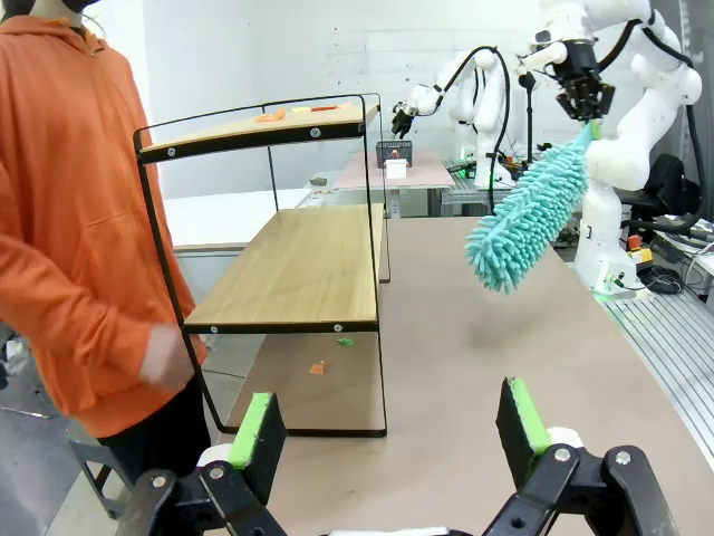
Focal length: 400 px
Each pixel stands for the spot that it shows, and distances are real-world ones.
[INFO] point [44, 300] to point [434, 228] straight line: 0.92 m.
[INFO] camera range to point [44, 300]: 0.36 m.
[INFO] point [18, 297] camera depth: 0.34 m.
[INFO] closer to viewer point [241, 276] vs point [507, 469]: Point [507, 469].
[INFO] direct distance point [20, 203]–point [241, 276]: 0.31 m.
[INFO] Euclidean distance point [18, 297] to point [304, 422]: 0.38 m.
